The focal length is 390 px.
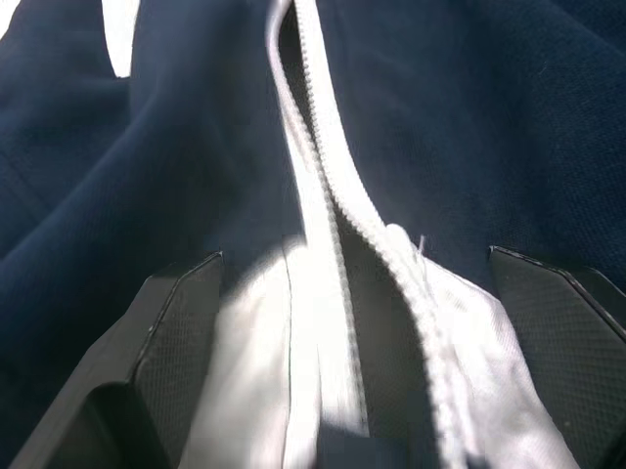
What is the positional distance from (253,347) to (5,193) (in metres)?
0.075

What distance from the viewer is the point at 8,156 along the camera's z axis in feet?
0.334

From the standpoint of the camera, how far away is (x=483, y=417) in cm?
7.3

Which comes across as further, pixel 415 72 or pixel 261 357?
pixel 415 72

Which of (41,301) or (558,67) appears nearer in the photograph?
(41,301)

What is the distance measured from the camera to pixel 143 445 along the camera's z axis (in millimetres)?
62

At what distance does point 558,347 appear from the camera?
77mm

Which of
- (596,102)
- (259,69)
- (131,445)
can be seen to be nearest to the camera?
(131,445)

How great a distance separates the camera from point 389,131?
0.399 feet

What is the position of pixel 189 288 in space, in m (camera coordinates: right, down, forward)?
(-0.025, 0.011, 0.079)

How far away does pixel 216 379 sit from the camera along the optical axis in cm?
8.7

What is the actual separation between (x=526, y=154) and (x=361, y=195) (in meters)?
0.047

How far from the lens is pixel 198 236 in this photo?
0.105 metres

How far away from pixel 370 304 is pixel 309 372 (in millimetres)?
21

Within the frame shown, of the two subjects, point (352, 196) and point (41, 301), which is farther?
point (352, 196)

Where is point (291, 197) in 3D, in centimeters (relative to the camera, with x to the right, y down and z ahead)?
(-0.6, -1.1, 10.9)

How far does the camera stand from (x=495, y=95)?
11.3 cm

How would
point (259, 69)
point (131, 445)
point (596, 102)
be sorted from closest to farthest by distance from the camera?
point (131, 445), point (596, 102), point (259, 69)

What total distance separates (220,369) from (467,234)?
7.2 cm

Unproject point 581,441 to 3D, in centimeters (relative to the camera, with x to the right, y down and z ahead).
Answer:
(4.9, 3.7, 6.9)

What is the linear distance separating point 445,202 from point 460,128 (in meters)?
0.026

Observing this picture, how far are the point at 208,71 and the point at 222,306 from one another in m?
0.068

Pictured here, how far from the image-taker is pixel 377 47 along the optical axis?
134 millimetres
